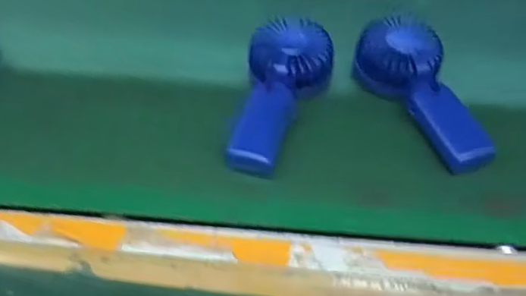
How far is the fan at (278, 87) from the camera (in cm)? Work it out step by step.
Edge pixels: (300, 17), (263, 177)
Real size ≈ 15.5 cm
Apparent size = √((300 - 263)² + (177 - 17)²) = 164 px
Focal length ≈ 520 px
Depth = focal length · real size / apparent size = 520 · 15.5 / 164 = 49.1 cm
